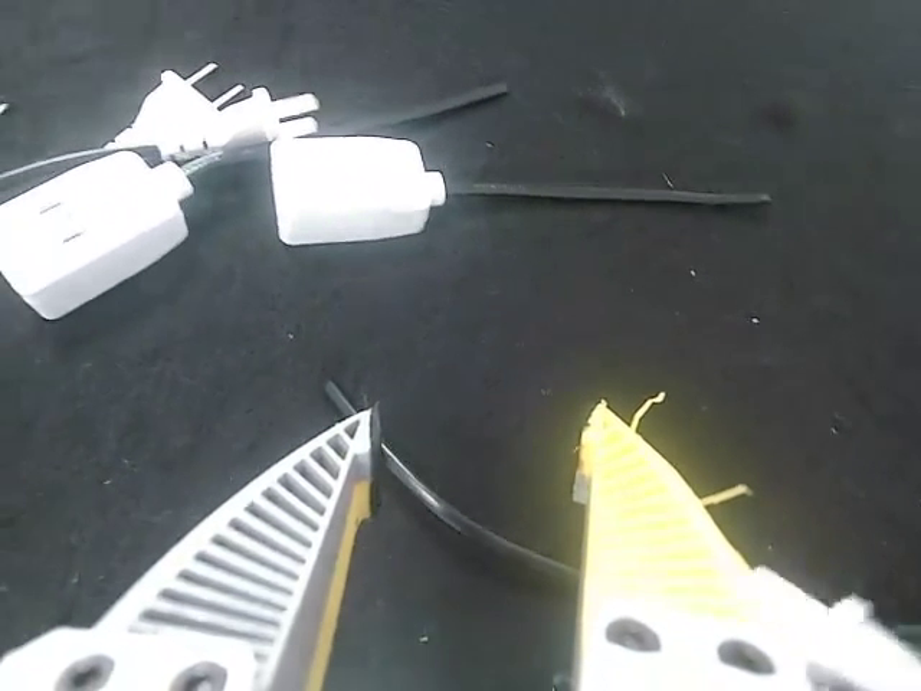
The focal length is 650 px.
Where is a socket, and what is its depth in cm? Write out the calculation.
Position in the image: (353, 187)
Edges: (273, 193), (443, 183)
Span in the image = √((443 − 273)² + (193 − 183)²) = 170 px
True span ≈ 5.8 cm
Depth = focal length × true span ÷ span in the image = 650 × 5.8 ÷ 170 = 22.2 cm
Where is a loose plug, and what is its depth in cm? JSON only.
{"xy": [212, 111], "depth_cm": 22.7}
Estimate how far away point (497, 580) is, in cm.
18.8
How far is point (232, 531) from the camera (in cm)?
9.3
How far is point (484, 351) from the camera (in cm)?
22.0
